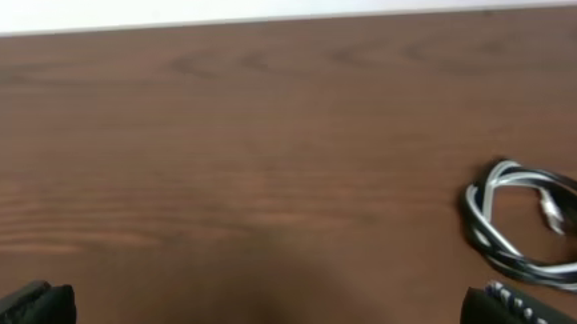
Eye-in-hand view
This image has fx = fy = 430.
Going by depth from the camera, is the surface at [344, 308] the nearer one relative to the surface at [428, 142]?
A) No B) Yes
B) Yes
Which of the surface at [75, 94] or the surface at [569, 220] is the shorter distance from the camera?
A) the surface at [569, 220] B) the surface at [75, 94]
A) the surface at [569, 220]
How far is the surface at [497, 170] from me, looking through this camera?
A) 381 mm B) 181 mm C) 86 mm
A) 381 mm
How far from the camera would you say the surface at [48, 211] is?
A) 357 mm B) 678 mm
A) 357 mm
